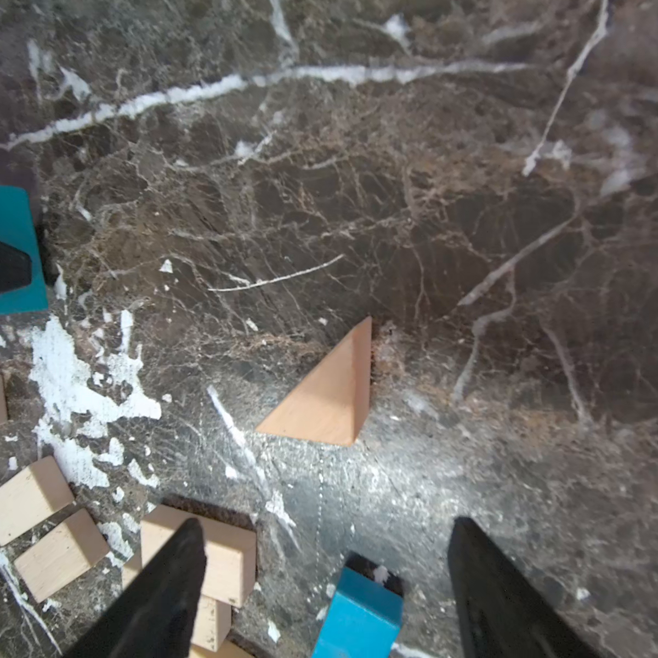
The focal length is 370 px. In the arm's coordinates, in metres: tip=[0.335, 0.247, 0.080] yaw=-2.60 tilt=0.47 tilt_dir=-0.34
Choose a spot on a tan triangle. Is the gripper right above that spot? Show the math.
Tan triangle: at (330, 398)
Where the gripper would land: (376, 438)
Offset right in the image ≈ -0.011 m
Offset up in the image ≈ 0.024 m
Image right, in the arm's axes = (cos(yaw), sin(yaw)) = (cos(-2.60), sin(-2.60)) = (-0.857, -0.516)
Image up, in the arm's axes = (-sin(yaw), cos(yaw)) = (0.516, -0.857)
Move = offset right * image right + offset up * image up = -0.011 * (-0.857, -0.516) + 0.024 * (0.516, -0.857) = (0.022, -0.015) m
Target = tip + move = (0.335, 0.247) + (0.022, -0.015) = (0.357, 0.232) m
Distance to move = sqrt(0.022^2 + (-0.015)^2) = 0.027 m
Lined up (within 0.02 m)? 0.027 >= 0.02, so no
